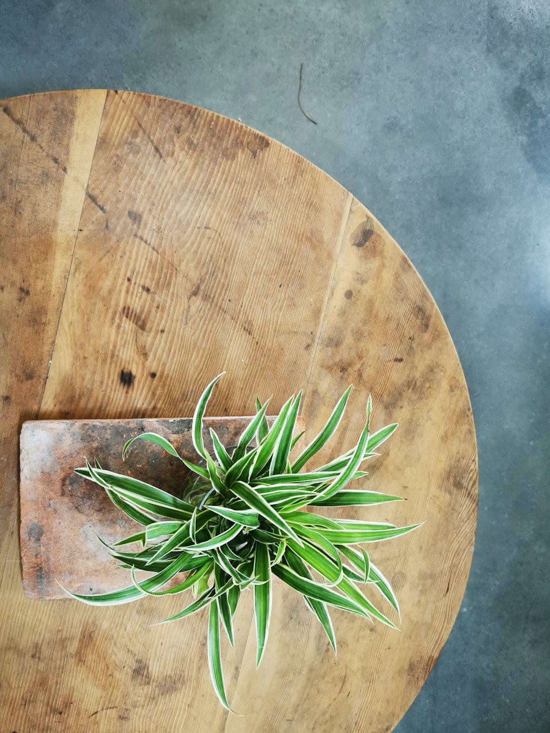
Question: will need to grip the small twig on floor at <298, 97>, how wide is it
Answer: 0.3 centimetres

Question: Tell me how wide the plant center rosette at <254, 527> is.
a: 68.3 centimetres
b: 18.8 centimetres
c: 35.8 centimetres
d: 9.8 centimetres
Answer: c

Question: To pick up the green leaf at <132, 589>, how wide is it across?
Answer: 1.2 centimetres

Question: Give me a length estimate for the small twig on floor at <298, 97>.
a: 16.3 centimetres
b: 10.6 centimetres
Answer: b

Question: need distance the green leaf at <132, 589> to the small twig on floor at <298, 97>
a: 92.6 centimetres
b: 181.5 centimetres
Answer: a

